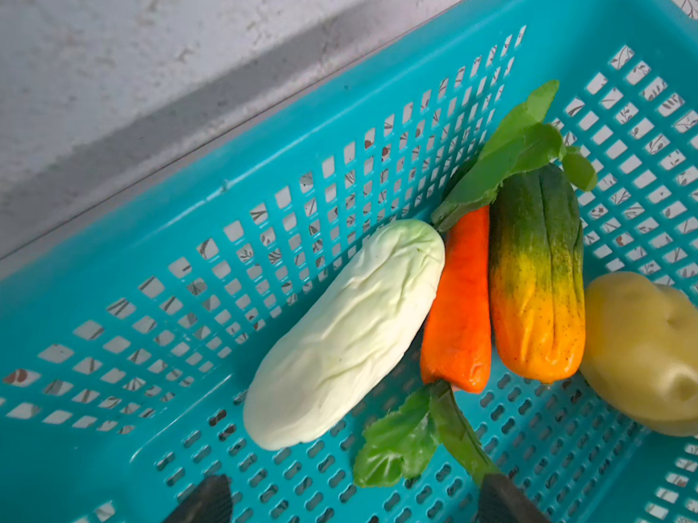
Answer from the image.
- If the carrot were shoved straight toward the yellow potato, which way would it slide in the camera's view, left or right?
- right
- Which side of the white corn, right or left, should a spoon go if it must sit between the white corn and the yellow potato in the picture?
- right
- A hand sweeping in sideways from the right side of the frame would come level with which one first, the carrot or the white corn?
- the carrot
